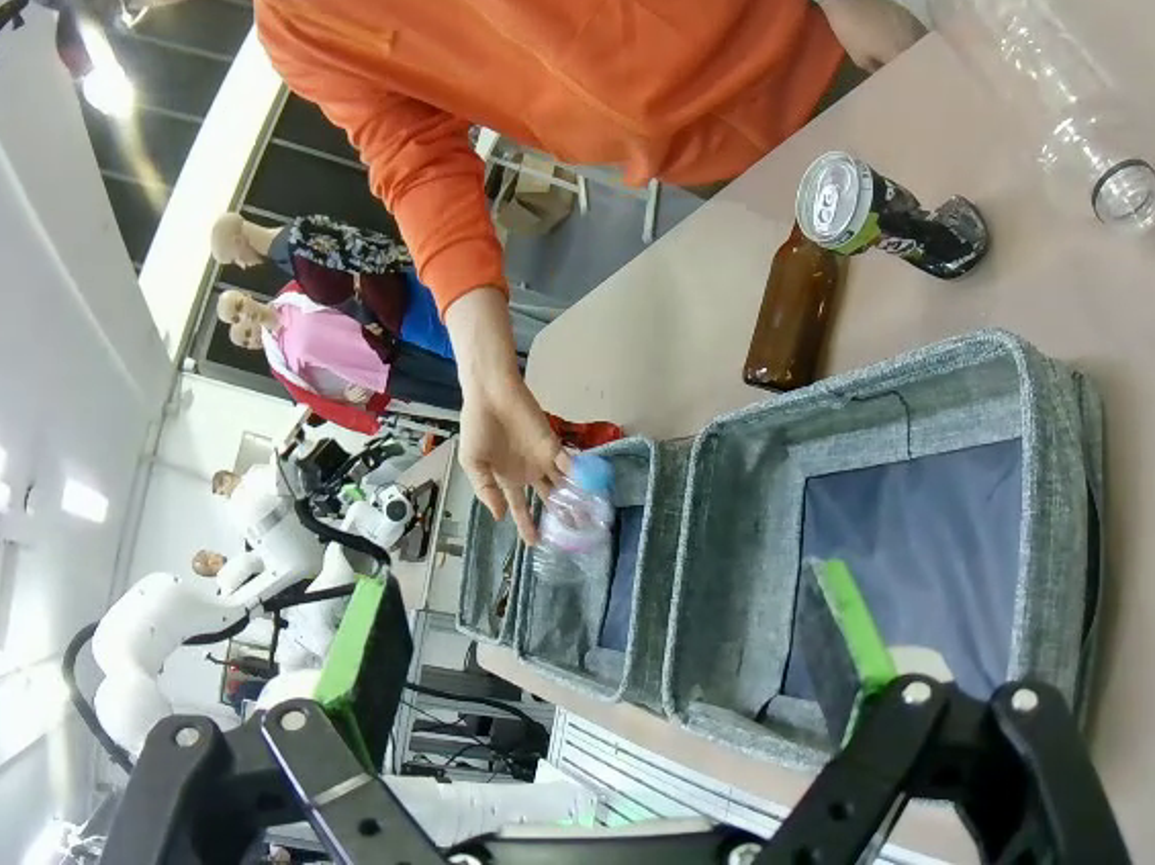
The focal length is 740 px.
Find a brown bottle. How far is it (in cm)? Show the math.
Pixel: (798, 301)
Opposite edges: (763, 302), (828, 320)
Size in the image = √((828 − 763)² + (320 − 302)²) = 67 px
Actual size ≈ 5.4 cm
Depth = focal length × actual size / size in the image = 740 × 5.4 / 67 = 59.6 cm
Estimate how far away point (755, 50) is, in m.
0.70
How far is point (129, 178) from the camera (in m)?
4.76
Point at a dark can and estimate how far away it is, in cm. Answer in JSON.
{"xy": [853, 209], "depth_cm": 38.8}
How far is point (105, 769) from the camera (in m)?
4.06
